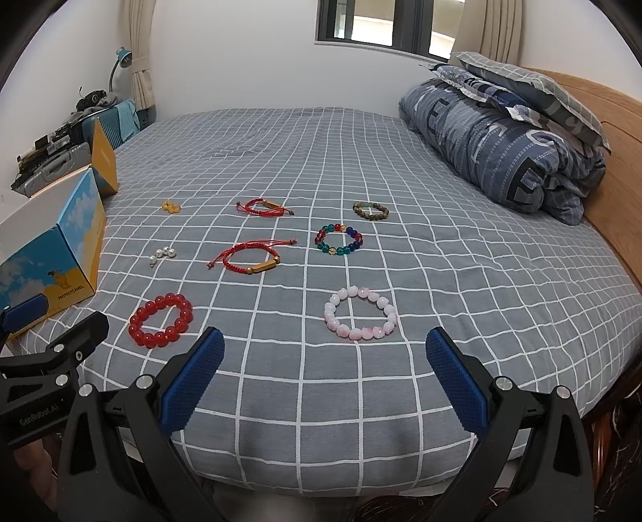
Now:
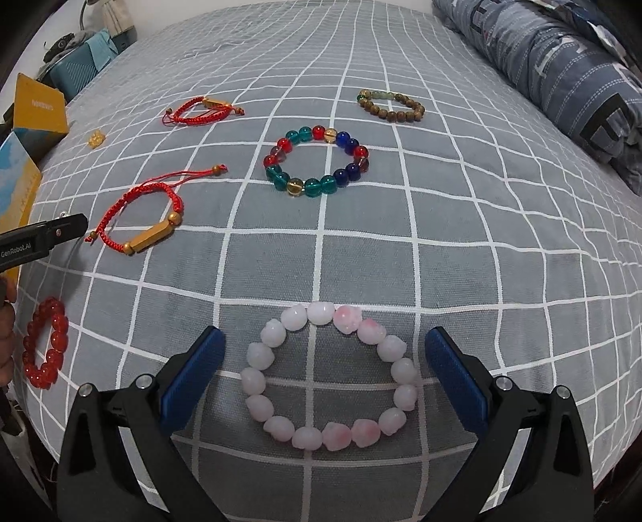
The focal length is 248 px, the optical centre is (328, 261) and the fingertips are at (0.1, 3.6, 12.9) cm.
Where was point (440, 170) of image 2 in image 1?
[397, 242]
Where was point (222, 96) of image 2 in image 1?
[273, 200]
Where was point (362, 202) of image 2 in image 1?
[362, 256]
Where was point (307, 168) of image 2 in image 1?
[335, 243]
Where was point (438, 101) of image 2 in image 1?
[397, 204]
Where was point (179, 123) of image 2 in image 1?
[251, 213]
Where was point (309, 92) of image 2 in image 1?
[326, 203]
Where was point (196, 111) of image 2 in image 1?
[259, 207]
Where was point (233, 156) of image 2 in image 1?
[297, 236]
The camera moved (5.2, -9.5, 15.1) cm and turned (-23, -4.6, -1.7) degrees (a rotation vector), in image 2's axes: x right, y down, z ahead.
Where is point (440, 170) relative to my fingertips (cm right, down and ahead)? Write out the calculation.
In image 1: (397, 242)
Lens distortion: too large to triangulate
Estimated depth ≈ 15.2 cm
Right of the camera ≈ 7.9 cm
Down from the camera ≈ -6.4 cm
Offset = (right, down, depth) − fingertips = (7.9, -6.4, 15.2) − (0.1, 3.6, 12.9) = (7.8, -10.0, 2.3) cm
Between the fingers? no
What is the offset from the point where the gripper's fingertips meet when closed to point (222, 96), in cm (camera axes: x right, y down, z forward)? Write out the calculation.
In image 1: (273, 200)
Lens distortion: too large to triangulate
Estimated depth ≈ 20.3 cm
Right of the camera ≈ -11.3 cm
Down from the camera ≈ -17.6 cm
Offset = (right, down, depth) − fingertips = (-11.3, -17.6, 20.3) − (0.1, 3.6, 12.9) = (-11.4, -21.2, 7.4) cm
Between the fingers? no
